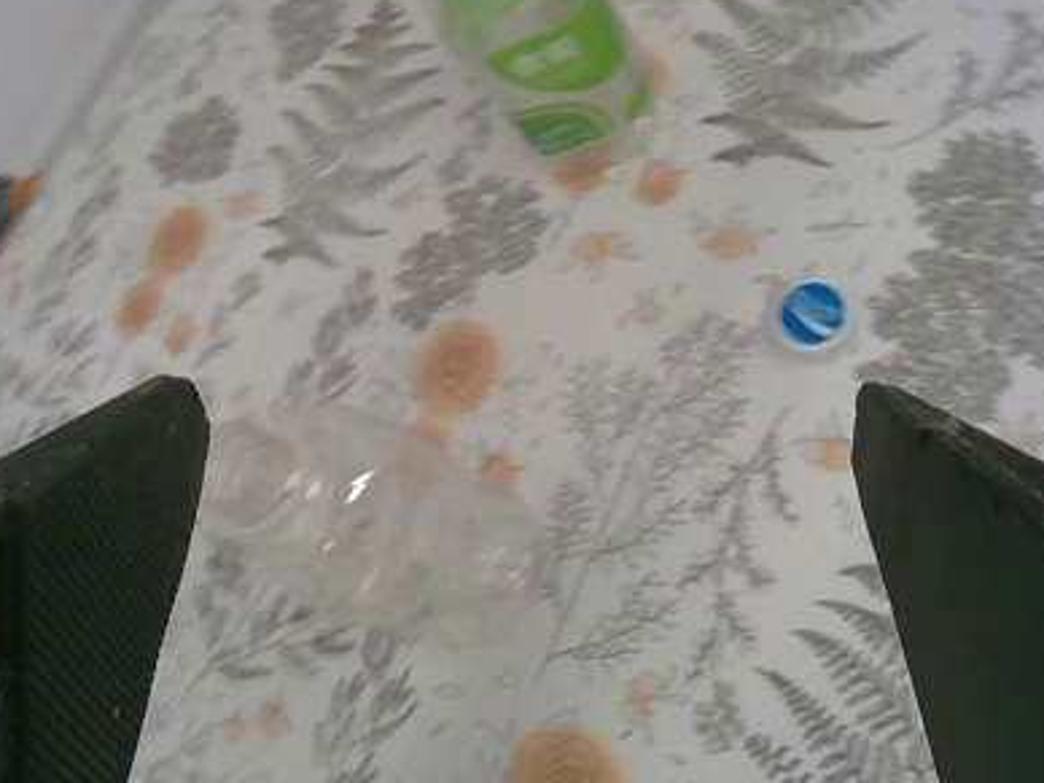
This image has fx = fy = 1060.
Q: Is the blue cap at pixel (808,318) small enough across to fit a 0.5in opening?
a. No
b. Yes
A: a.
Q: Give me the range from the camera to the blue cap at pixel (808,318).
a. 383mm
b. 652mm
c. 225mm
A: a.
